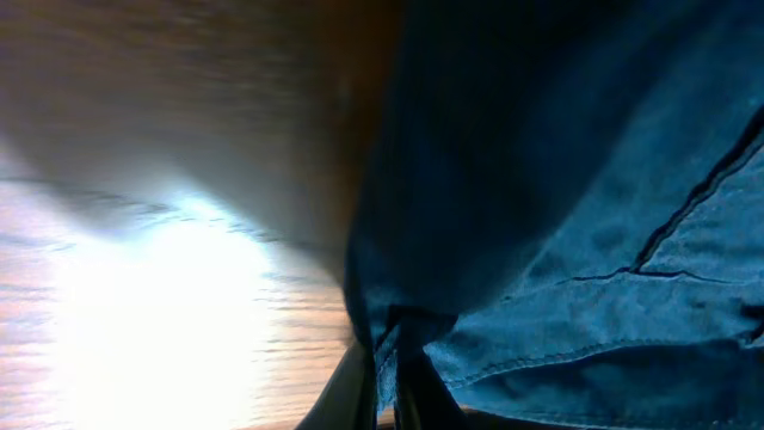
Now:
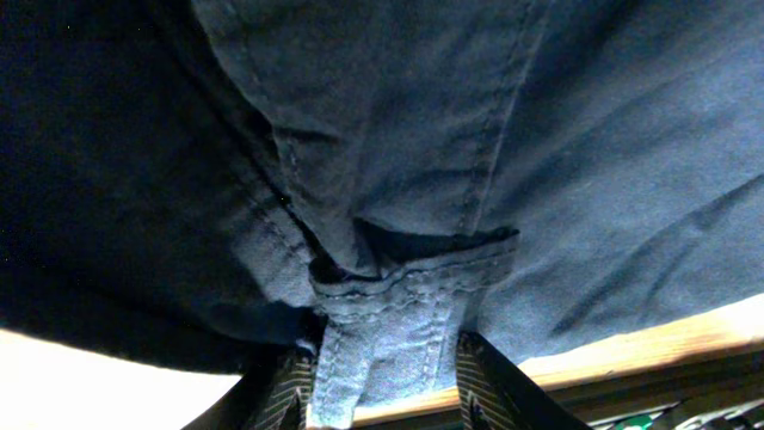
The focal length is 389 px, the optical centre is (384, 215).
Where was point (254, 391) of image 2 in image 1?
on the gripper
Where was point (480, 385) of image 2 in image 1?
on the gripper
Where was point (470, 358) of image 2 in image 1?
on the gripper
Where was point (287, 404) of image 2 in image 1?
on the gripper
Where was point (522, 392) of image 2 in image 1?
on the gripper
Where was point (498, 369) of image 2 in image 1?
on the gripper
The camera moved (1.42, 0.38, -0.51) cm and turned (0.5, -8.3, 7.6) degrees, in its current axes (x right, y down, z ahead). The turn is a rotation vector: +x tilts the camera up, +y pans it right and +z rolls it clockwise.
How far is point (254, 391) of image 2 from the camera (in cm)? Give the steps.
In image 1: it moves with the camera, so can't triangulate
Depth by eye ~ 6.5 cm
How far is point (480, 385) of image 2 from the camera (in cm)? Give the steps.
In image 1: it moves with the camera, so can't triangulate
Depth by eye ~ 7.5 cm
